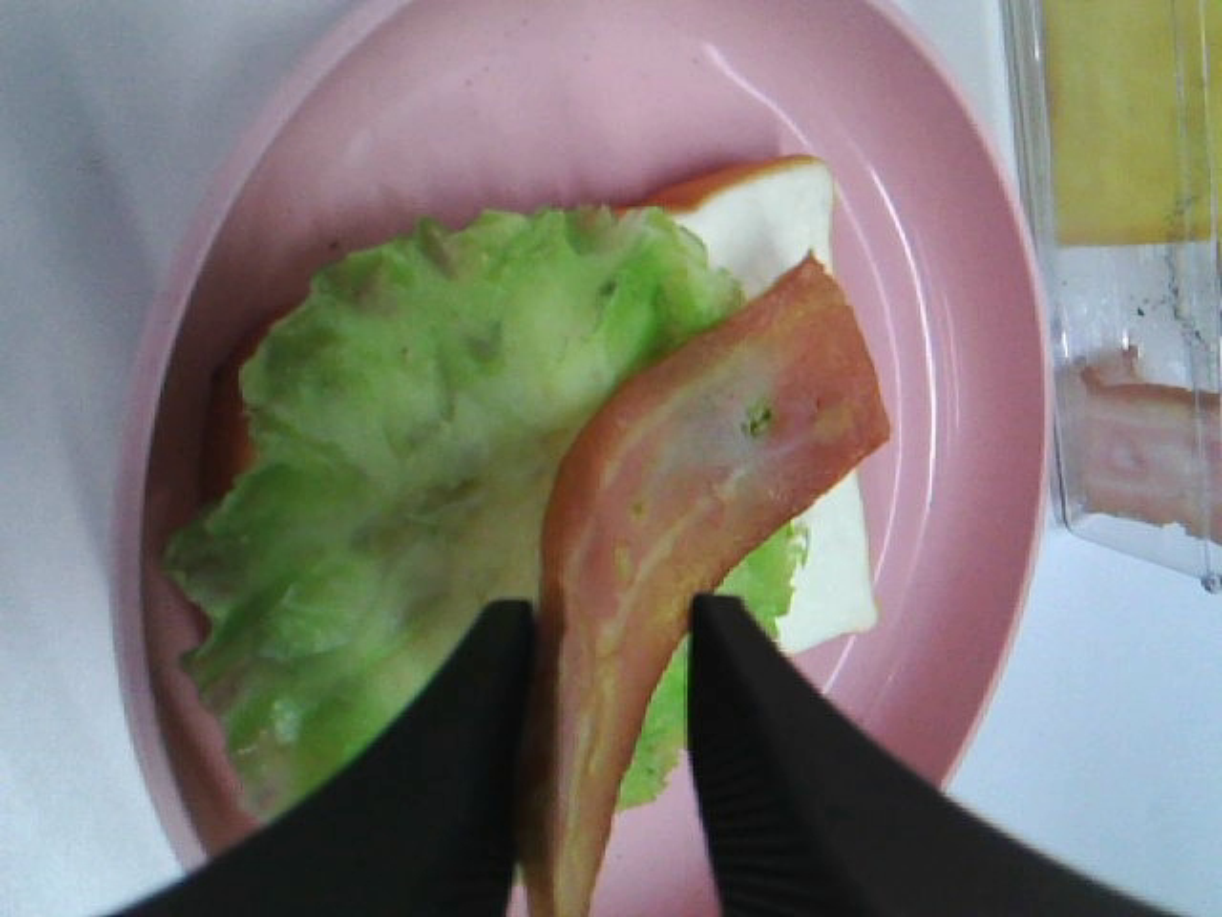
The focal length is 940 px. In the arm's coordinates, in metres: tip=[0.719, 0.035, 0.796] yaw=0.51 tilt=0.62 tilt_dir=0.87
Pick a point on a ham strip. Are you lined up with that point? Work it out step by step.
Ham strip: at (718, 440)
Spot straight below the gripper: (607, 664)
Gap right in the image: about 0.038 m
Gap up in the image: about 0.022 m
Image right, in the arm's axes = (cos(yaw), sin(yaw)) = (cos(0.51), sin(0.51)) = (0.873, 0.488)
Image up, in the arm's axes = (-sin(yaw), cos(yaw)) = (-0.488, 0.873)
Move = gap right * image right + gap up * image up = 0.038 * (0.873, 0.488) + 0.022 * (-0.488, 0.873) = (0.022, 0.038) m
Target = tip + move = (0.719, 0.035) + (0.022, 0.038) = (0.741, 0.073) m
Length of the move = sqrt(0.022^2 + 0.038^2) = 0.044 m
Lined up (within 0.02 m)? 0.044 >= 0.02, so no
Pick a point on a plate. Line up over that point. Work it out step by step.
Plate: at (447, 109)
Spot straight below the gripper: (607, 664)
Gap right in the image: about 0.006 m, ignoring height (the point only appears left of the landing spot because of the viewpoint)
Gap up in the image: about 0.077 m
Image right, in the arm's axes = (cos(yaw), sin(yaw)) = (cos(0.51), sin(0.51)) = (0.873, 0.488)
Image up, in the arm's axes = (-sin(yaw), cos(yaw)) = (-0.488, 0.873)
Move = gap right * image right + gap up * image up = 0.006 * (0.873, 0.488) + 0.077 * (-0.488, 0.873) = (-0.032, 0.070) m
Target = tip + move = (0.719, 0.035) + (-0.032, 0.070) = (0.687, 0.105) m
Length of the move = sqrt((-0.032)^2 + 0.070^2) = 0.077 m
Lined up before the move (within 0.02 m)? 0.077 >= 0.02, so no
